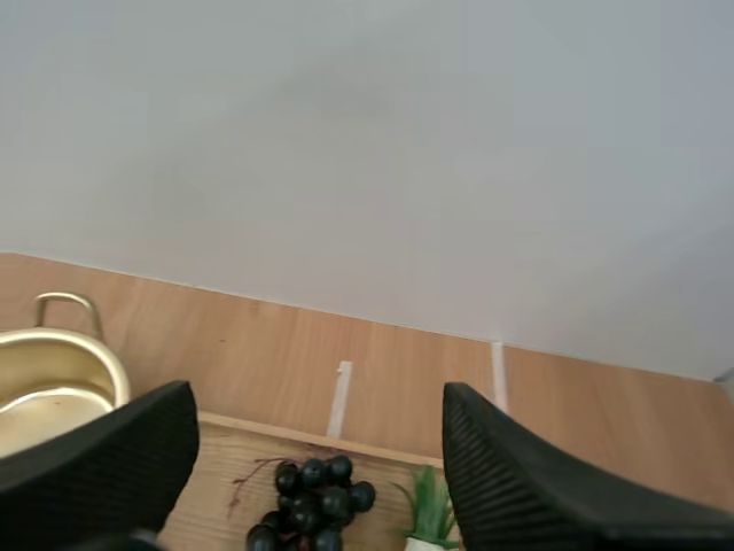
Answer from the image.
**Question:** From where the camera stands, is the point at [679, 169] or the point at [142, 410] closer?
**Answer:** the point at [142, 410]

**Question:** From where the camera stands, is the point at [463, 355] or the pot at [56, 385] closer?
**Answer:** the pot at [56, 385]

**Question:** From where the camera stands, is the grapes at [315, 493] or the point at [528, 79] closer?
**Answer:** the point at [528, 79]

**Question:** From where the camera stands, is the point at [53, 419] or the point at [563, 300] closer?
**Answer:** the point at [53, 419]

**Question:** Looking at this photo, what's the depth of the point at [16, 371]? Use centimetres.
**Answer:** 36.0 cm

